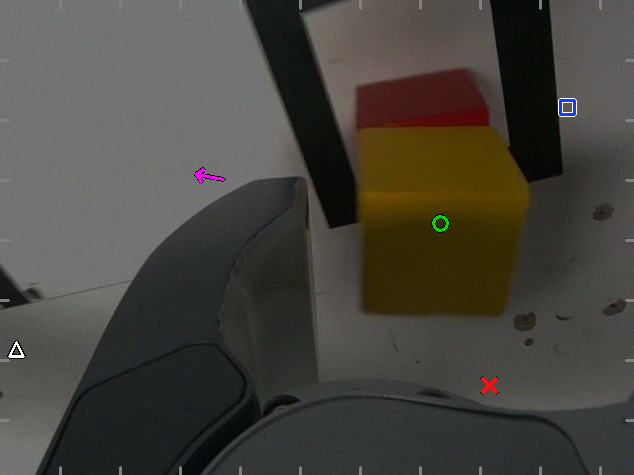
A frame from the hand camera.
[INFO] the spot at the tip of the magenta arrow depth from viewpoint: 8.4 inches
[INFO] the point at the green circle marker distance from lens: 4.8 inches
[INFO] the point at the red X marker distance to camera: 10.8 inches
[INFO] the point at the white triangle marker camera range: 11.4 inches
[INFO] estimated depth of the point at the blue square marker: 7.3 inches
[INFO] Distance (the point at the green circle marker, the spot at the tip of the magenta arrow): 4.9 inches
